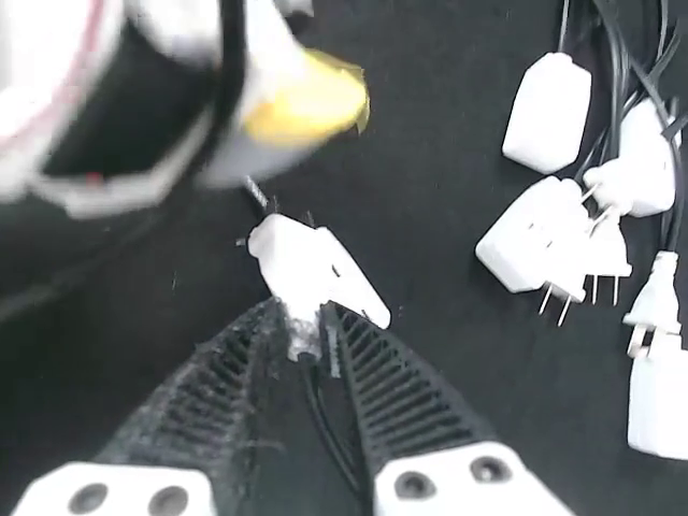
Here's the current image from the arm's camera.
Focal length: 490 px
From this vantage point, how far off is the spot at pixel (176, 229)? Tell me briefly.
Roughly 0.207 m from the viewpoint.

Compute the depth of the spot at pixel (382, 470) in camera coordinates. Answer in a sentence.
The depth is 0.078 m.

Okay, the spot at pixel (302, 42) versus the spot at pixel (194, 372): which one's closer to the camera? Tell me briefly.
The spot at pixel (194, 372).

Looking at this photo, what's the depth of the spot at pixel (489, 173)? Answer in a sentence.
Its depth is about 0.241 m.

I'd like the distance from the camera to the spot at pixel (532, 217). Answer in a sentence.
The camera is 0.224 m from the spot at pixel (532, 217).

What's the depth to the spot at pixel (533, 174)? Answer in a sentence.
It's about 0.246 m away.

